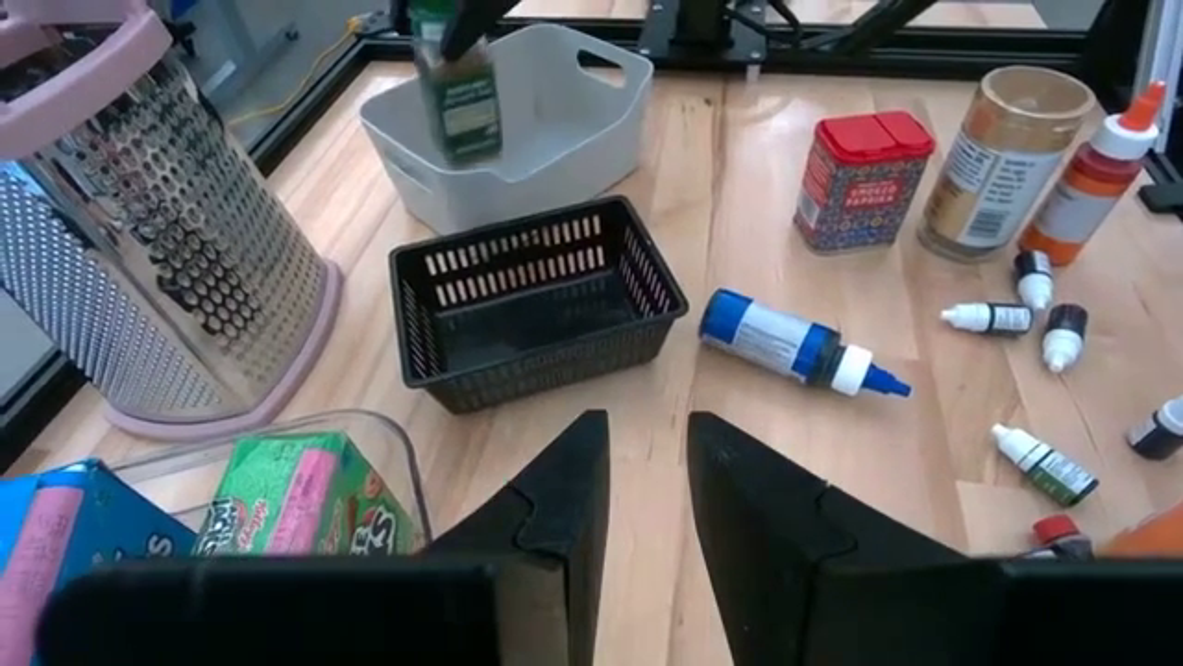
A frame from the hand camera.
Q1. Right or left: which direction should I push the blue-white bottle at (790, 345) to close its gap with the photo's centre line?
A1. left

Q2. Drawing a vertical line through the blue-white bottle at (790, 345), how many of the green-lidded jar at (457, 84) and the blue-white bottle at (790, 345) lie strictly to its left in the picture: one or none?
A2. one

